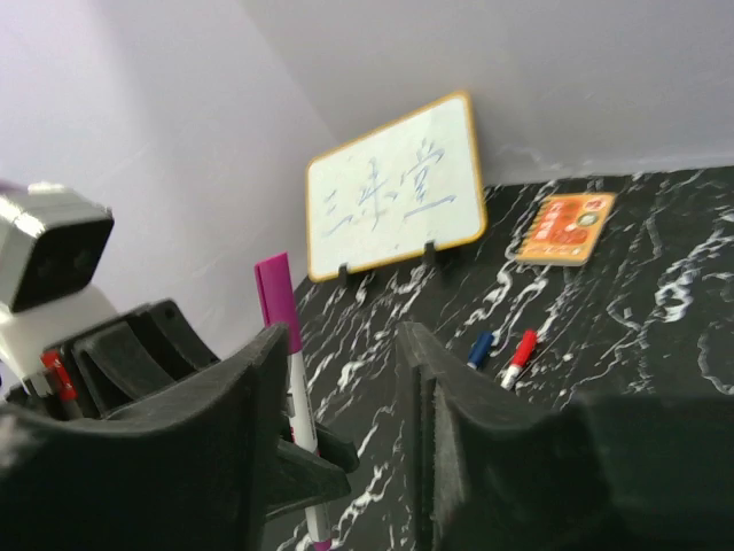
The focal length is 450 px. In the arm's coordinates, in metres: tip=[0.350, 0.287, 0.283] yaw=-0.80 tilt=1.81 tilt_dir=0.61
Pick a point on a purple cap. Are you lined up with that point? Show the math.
Purple cap: at (271, 272)
Where the gripper would land if it went straight down: below the picture
Offset right in the picture ≈ -0.023 m
Offset up in the picture ≈ 0.034 m
Picture right, in the arm's axes = (cos(yaw), sin(yaw)) = (cos(-0.80), sin(-0.80)) = (0.697, -0.717)
Picture up, in the arm's axes = (-sin(yaw), cos(yaw)) = (0.717, 0.697)
Move = offset right × picture right + offset up × picture up = -0.023 × (0.697, -0.717) + 0.034 × (0.717, 0.697) = (0.008, 0.040) m
New position = tip + move = (0.350, 0.287) + (0.008, 0.040) = (0.358, 0.327) m
Distance to move = √(0.008² + 0.040²) = 0.041 m
Lined up (within 0.02 m)? 0.041 ≥ 0.02, so no
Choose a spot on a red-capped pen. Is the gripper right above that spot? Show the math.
Red-capped pen: at (529, 341)
Where the gripper would land if it went straight down: below the picture
Offset right in the picture ≈ 0.035 m
Offset up in the picture ≈ 0.199 m
Picture right, in the arm's axes = (cos(yaw), sin(yaw)) = (cos(-0.80), sin(-0.80)) = (0.697, -0.717)
Picture up, in the arm's axes = (-sin(yaw), cos(yaw)) = (0.717, 0.697)
Move = offset right × picture right + offset up × picture up = 0.035 × (0.697, -0.717) + 0.199 × (0.717, 0.697) = (0.167, 0.114) m
New position = tip + move = (0.350, 0.287) + (0.167, 0.114) = (0.517, 0.401) m
Distance to move = √(0.167² + 0.114²) = 0.202 m
Lined up (within 0.02 m)? 0.202 ≥ 0.02, so no
